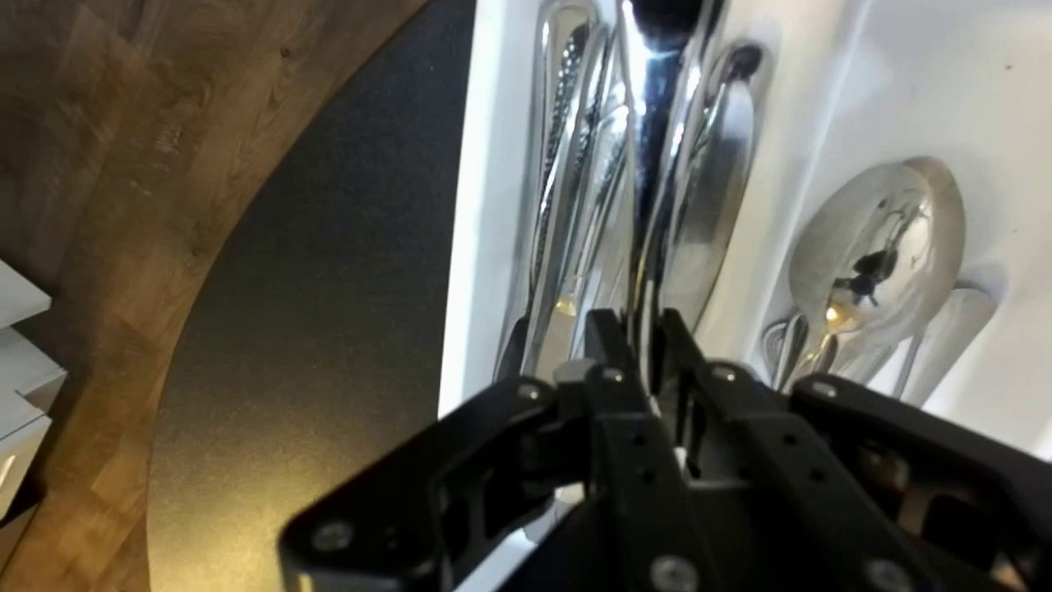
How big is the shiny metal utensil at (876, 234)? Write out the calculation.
Real size ≈ 6.5 cm
Endpoints: (874, 351), (878, 166)
Size in the image = √((878 − 874)² + (351 − 166)²) = 185 px
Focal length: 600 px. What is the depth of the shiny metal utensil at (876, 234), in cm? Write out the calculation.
Distance = focal length × real size ÷ size in the image = 600 × 6.5 ÷ 185 = 21.1 cm
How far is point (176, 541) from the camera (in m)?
0.371
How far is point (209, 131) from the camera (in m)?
1.134
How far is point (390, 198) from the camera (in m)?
0.250
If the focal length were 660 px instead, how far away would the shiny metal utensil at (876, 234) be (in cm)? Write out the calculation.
Distance = focal length × real size ÷ size in the image = 660 × 6.5 ÷ 185 = 23.2 cm
